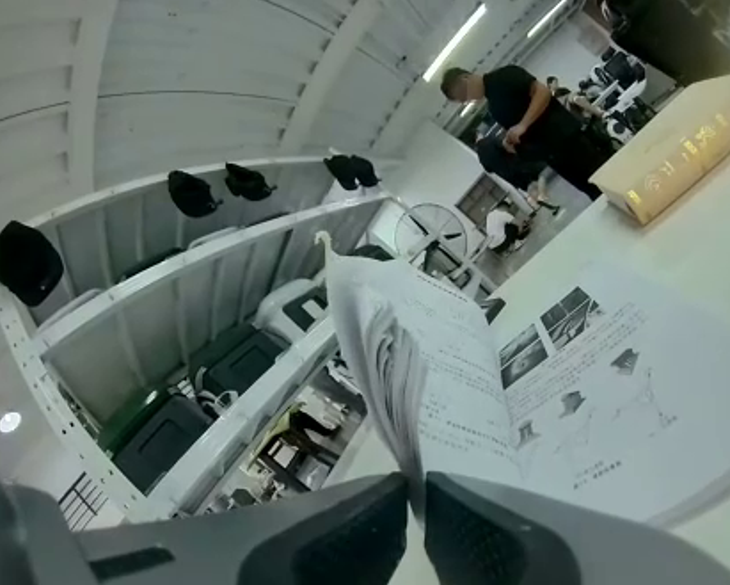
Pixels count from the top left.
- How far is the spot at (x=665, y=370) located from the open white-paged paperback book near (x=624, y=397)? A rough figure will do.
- 3 centimeters.
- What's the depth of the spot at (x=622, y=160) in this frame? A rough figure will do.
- 23 centimeters.
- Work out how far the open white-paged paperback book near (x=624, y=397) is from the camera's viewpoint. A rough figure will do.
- 10 centimeters.
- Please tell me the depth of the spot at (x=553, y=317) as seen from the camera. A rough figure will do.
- 23 centimeters.
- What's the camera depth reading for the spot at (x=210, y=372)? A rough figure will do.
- 70 centimeters.
